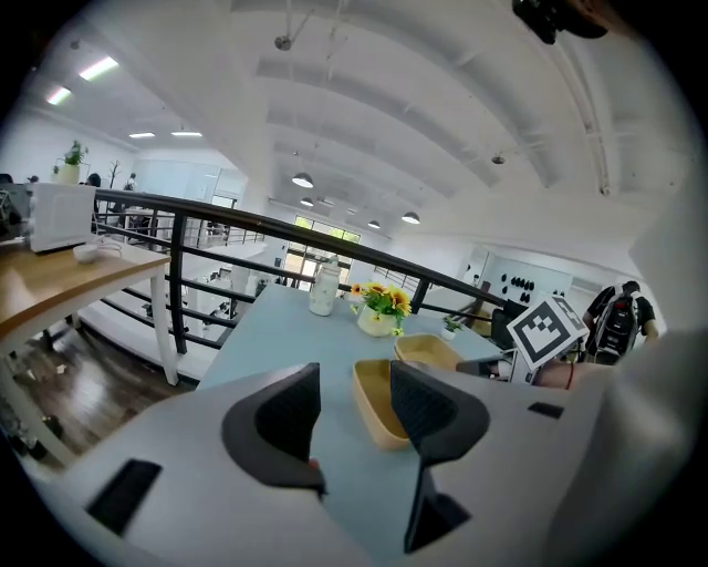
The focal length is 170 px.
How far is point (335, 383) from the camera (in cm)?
28.3
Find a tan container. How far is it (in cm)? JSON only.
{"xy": [428, 349], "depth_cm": 31.0}
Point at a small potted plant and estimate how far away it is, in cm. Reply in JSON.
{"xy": [450, 326], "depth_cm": 65.4}
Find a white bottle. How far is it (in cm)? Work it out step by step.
Location: (325, 286)
Opposite edges: (318, 313), (331, 258)
Size in pixels = √((331 - 318)² + (313 - 258)²) = 57 px
Actual size ≈ 17.9 cm
Depth = focal length × actual size / size in pixels = 170 × 17.9 / 57 = 53.4 cm
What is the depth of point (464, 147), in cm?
250.0
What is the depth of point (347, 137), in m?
3.168
